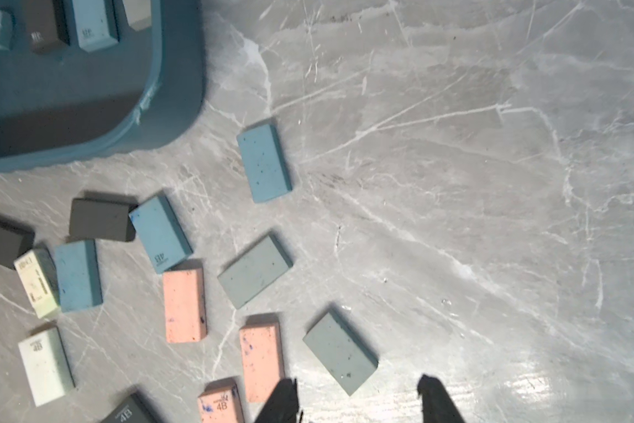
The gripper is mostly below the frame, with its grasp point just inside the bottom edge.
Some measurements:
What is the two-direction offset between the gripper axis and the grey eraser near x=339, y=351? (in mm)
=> 14 millimetres to the left / 103 millimetres down
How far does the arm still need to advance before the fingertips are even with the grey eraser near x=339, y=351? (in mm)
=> 104 millimetres
